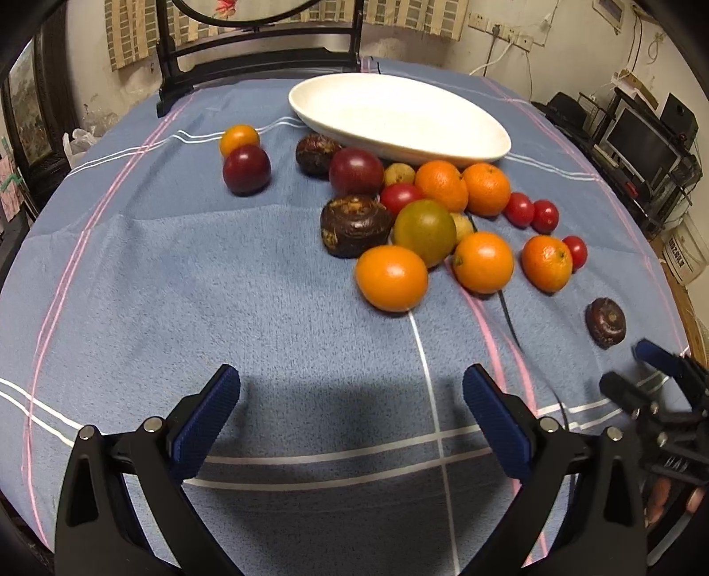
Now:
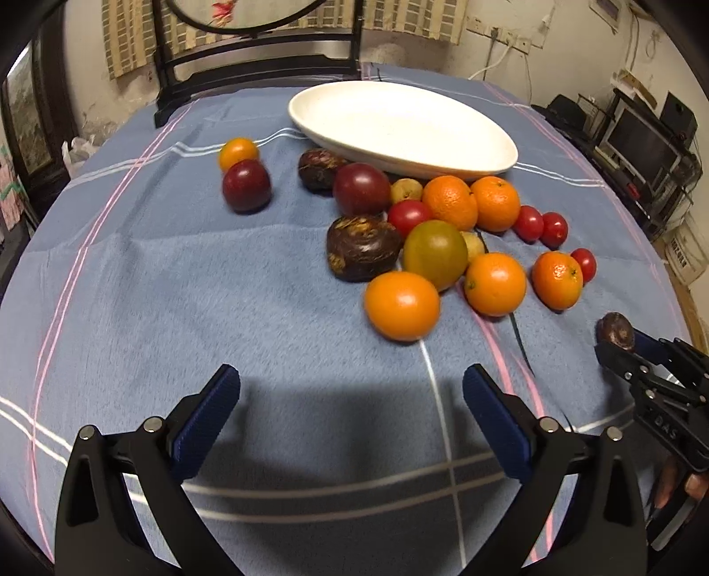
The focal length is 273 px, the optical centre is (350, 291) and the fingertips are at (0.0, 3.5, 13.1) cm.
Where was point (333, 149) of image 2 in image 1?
[330, 135]
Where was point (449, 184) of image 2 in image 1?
[440, 169]
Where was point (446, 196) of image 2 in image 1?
[437, 179]
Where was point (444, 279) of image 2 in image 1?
[432, 254]
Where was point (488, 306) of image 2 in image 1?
[476, 282]
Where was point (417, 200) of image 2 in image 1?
[409, 183]
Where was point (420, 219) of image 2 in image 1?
[411, 199]
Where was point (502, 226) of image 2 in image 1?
[493, 210]
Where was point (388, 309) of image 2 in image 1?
[378, 281]
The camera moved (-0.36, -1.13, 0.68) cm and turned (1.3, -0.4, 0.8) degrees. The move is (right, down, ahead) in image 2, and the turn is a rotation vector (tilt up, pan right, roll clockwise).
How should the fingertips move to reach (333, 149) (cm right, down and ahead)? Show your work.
Match in image 1: (330, 135)
Lens distortion: too large to triangulate
Depth by eye ≈ 20.0 cm
Right of the camera ≈ -1.4 cm
Down from the camera ≈ -11.6 cm
From the fingertips = (right, down, depth) − fingertips = (-1.4, -11.6, 20.0) − (0.0, 3.5, 13.1) = (-1.4, -15.1, 6.9) cm
Would closing now pinch that exact spot? no
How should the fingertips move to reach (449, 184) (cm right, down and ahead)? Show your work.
Match in image 1: (440, 169)
Lens distortion: too large to triangulate
Depth by eye ≈ 16.5 cm
Right of the camera ≈ 6.6 cm
Down from the camera ≈ -7.2 cm
From the fingertips = (right, down, depth) − fingertips = (6.6, -7.2, 16.5) − (0.0, 3.5, 13.1) = (6.6, -10.7, 3.4) cm
Would closing now pinch that exact spot? no
